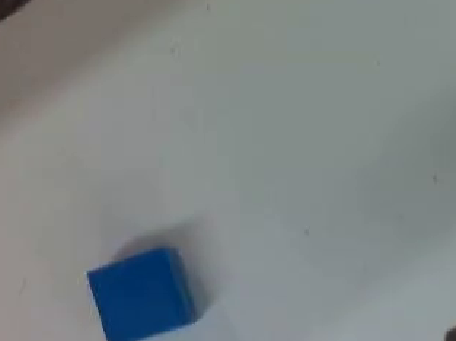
* **the small blue block grip opening:** 0.032 m
